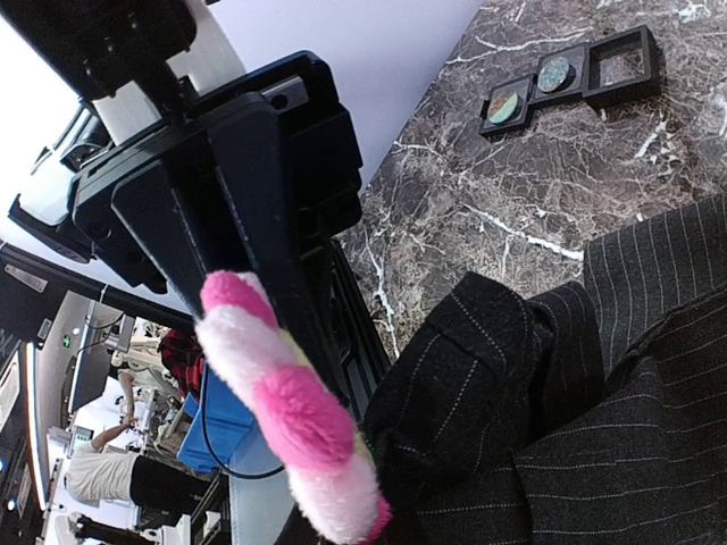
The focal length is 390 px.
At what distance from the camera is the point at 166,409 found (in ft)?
8.874

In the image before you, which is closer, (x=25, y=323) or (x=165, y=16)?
(x=165, y=16)

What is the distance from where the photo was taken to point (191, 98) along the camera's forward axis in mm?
115

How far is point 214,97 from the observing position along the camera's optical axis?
113mm

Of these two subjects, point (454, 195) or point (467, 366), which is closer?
point (467, 366)

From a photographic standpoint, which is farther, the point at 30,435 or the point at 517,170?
the point at 30,435

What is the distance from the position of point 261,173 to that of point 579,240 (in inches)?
10.11

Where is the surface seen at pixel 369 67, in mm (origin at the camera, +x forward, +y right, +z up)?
(559, 26, 326)

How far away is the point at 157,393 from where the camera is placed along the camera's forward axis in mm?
3010

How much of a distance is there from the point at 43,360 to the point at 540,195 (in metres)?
6.410

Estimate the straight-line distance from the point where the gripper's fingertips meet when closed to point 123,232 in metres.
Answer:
0.105

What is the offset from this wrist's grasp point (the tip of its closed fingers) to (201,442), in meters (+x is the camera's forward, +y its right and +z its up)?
(0.606, -0.309, -0.291)

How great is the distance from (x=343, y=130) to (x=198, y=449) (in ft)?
2.552

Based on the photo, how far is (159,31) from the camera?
7.9 cm

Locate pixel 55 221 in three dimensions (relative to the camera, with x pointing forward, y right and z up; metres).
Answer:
(0.325, -0.315, 0.054)

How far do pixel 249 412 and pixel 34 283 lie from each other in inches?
23.52

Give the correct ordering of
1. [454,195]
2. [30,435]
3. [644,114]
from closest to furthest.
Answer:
[644,114], [454,195], [30,435]

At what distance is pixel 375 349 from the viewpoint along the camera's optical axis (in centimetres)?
44.8

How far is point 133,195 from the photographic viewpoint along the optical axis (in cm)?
9.4

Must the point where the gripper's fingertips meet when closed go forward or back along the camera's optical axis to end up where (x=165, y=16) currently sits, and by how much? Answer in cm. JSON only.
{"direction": "back", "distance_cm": 1.8}

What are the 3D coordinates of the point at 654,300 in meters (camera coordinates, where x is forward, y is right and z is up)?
(0.190, 0.186, -0.017)

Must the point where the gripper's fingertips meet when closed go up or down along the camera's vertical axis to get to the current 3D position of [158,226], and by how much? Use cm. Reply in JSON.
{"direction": "up", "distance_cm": 6.4}

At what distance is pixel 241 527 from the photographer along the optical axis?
1.922 feet

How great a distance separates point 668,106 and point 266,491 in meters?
0.702

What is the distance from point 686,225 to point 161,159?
0.846 ft

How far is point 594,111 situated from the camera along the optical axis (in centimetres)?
27.6

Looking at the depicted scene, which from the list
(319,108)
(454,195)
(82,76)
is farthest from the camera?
(454,195)
